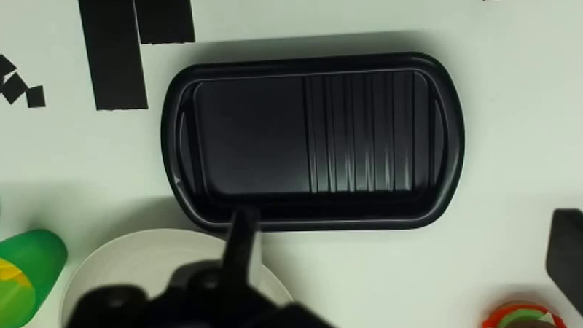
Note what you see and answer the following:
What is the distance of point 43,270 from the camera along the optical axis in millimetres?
498

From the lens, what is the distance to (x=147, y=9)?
0.461 meters

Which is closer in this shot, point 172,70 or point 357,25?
point 357,25

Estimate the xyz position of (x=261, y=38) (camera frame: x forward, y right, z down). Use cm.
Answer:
(45.7, -2.5, -10.8)

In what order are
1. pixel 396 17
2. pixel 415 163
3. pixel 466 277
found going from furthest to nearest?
pixel 466 277 → pixel 415 163 → pixel 396 17

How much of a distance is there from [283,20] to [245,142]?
114 mm

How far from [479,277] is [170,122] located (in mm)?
318

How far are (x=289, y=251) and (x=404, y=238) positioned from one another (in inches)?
4.32

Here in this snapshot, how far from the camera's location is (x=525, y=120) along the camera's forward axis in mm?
452

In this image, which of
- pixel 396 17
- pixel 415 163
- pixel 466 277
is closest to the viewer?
pixel 396 17

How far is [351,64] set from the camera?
43.8cm

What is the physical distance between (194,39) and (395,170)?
21.1 centimetres

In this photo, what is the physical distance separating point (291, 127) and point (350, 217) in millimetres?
96

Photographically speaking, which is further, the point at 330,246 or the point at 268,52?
the point at 330,246

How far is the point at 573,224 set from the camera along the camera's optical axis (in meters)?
0.145

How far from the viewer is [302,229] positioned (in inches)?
18.92

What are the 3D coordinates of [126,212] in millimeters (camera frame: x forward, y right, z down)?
(526, -161, 47)

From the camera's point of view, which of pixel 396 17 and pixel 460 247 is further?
pixel 460 247

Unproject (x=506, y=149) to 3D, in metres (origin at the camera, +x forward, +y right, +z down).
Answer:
(0.462, 0.187, -0.012)

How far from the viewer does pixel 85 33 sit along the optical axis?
474 mm

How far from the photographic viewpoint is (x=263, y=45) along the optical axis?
1.506 feet

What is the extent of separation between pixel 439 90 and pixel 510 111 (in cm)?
7.2

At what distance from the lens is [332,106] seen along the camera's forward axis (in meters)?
0.464
